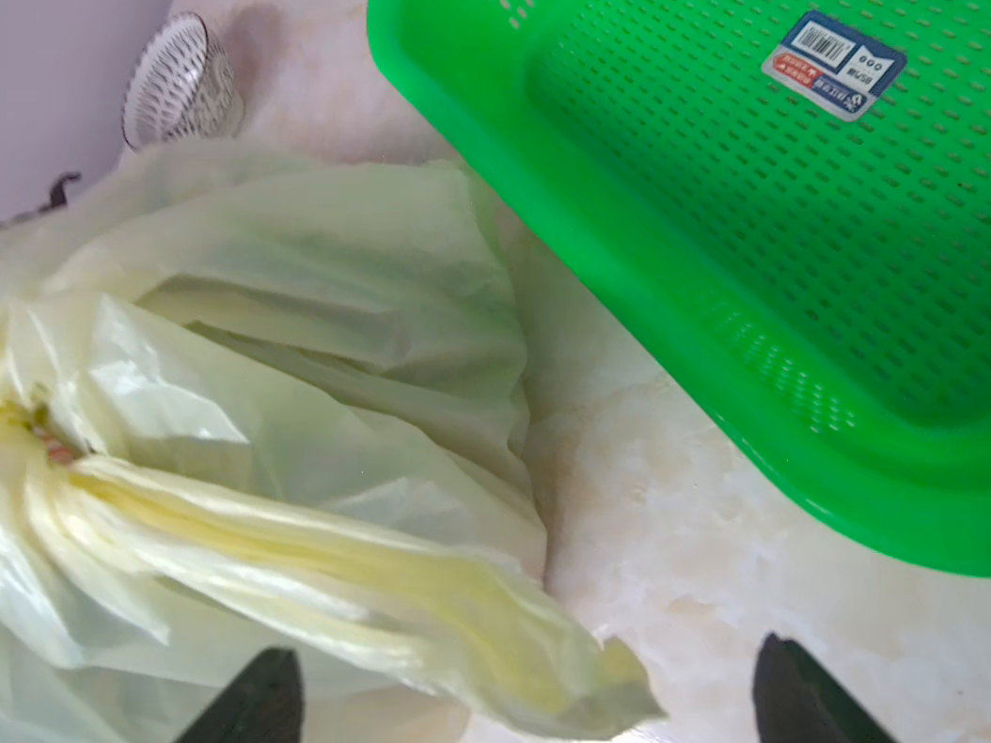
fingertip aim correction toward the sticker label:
14.2 centimeters right; 5.6 centimeters up
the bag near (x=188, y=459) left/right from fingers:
9.3 centimeters left
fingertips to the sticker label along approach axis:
24.7 centimeters
